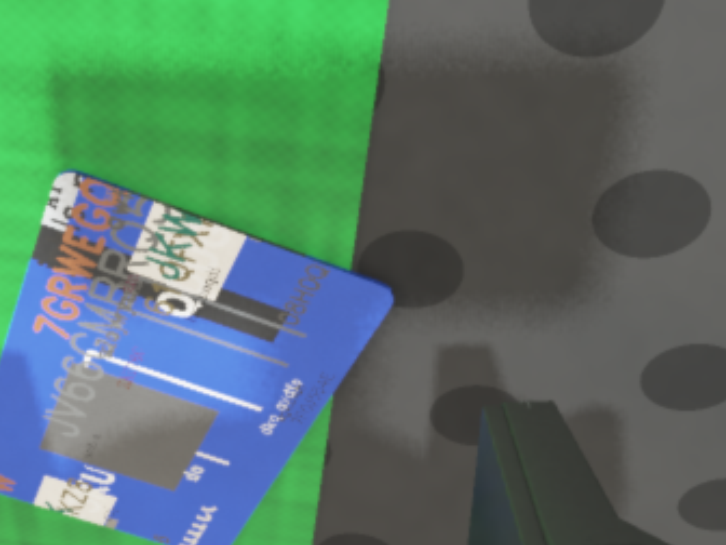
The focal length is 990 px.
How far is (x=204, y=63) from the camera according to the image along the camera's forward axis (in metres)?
0.126

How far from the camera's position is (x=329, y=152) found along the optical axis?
0.444 feet

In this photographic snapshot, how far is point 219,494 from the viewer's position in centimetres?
19.0

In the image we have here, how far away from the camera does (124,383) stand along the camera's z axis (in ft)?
0.557

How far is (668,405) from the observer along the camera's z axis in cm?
16.7

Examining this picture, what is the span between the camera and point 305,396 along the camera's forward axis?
0.169 m

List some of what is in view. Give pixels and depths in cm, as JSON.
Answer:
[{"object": "card", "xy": [163, 366], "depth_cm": 16.6}]

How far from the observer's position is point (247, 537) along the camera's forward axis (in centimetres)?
20.1

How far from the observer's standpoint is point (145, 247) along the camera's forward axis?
0.148m

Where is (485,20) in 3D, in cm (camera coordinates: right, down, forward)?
(1.5, -3.1, 12.1)
